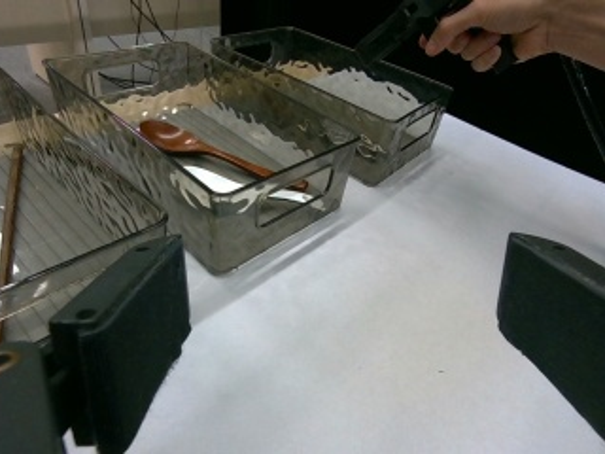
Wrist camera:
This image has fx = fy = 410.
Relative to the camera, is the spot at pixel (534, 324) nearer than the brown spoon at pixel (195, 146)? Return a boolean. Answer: true
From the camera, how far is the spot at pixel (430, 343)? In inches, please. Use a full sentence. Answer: Relative to the camera, the spot at pixel (430, 343) sits at a depth of 11.4 inches.
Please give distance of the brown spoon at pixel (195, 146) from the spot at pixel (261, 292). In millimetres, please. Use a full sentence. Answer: The vector from the brown spoon at pixel (195, 146) to the spot at pixel (261, 292) has a length of 182 millimetres.
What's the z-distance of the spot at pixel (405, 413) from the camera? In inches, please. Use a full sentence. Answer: Along the camera's viewing axis, the spot at pixel (405, 413) is 9.7 inches out.
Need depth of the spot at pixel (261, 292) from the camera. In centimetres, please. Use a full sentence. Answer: The depth of the spot at pixel (261, 292) is 30.3 centimetres.
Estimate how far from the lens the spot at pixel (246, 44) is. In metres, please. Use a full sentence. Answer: From where the picture was taken, the spot at pixel (246, 44) is about 0.541 metres away.
